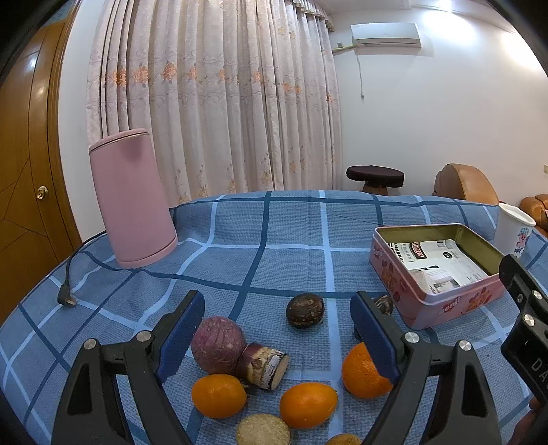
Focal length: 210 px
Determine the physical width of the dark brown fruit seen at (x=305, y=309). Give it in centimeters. 3.7
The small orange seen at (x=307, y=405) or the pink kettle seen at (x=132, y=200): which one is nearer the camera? small orange
